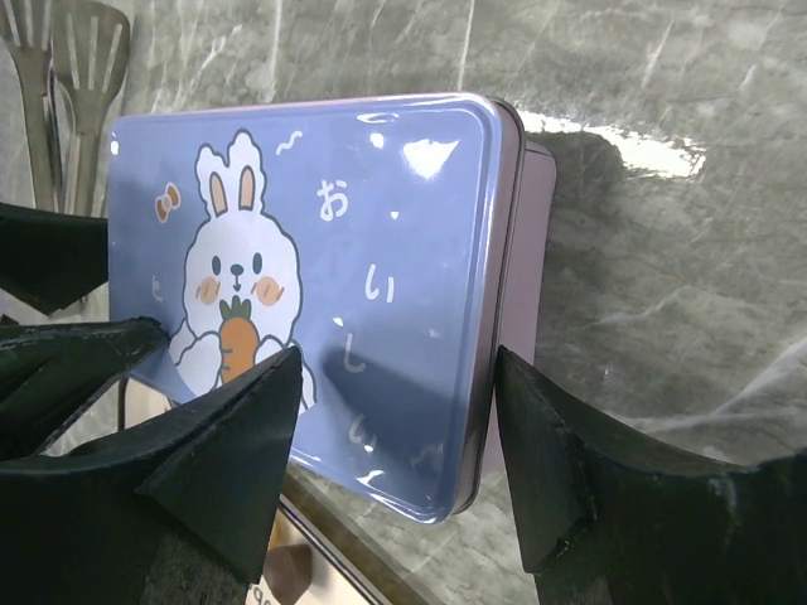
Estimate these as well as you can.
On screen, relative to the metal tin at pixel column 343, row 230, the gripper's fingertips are lower.
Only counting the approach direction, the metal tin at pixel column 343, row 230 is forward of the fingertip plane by 2 cm.
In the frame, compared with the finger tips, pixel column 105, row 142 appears higher.
